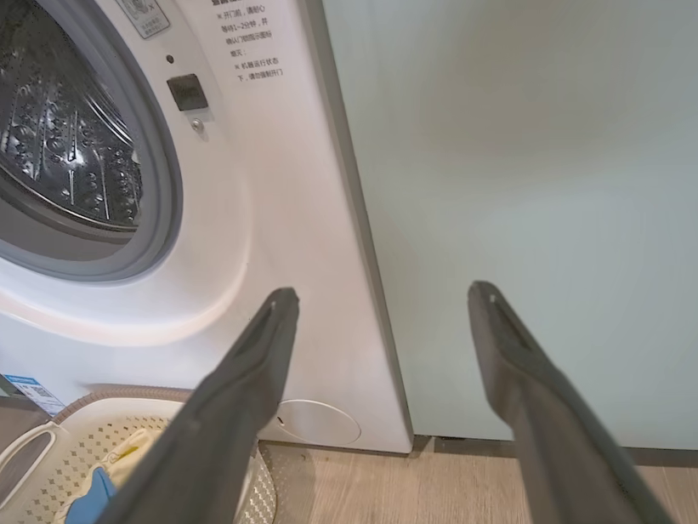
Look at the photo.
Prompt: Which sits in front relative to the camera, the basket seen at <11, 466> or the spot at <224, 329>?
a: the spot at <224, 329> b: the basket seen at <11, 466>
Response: a

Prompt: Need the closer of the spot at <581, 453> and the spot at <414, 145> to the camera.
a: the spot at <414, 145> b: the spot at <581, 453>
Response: b

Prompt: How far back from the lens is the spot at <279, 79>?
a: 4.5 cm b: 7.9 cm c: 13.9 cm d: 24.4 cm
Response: d

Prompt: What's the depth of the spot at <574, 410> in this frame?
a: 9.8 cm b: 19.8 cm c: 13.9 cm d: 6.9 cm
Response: d

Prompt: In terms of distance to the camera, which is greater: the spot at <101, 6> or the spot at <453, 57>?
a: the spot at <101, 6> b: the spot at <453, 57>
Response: a

